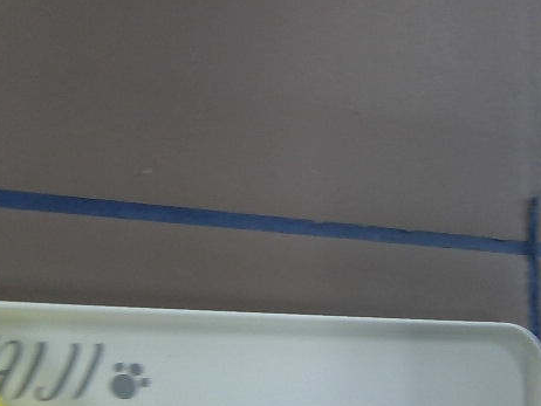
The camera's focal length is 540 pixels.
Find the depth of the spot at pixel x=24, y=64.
31.5 cm
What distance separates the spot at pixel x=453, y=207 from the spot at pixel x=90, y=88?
24.9 cm
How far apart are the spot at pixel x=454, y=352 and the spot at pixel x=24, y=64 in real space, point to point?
31.7 cm
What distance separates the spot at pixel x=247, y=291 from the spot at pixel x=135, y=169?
9.8 cm
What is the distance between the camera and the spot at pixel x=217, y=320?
31.0 cm
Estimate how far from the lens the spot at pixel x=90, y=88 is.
32.3 cm
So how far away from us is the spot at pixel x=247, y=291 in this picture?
32.3 cm
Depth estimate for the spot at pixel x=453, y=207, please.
37.7 cm
